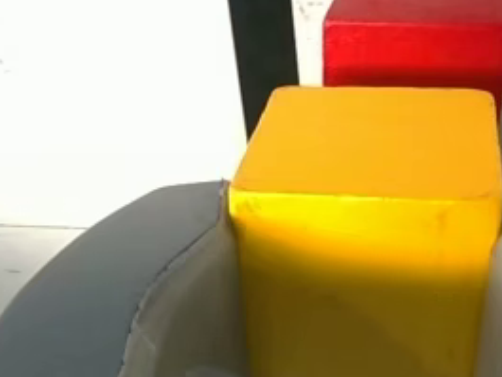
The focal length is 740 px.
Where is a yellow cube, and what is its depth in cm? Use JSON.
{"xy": [370, 239], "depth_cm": 10.4}
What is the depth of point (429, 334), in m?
0.110
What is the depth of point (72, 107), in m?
0.237
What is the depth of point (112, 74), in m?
0.227
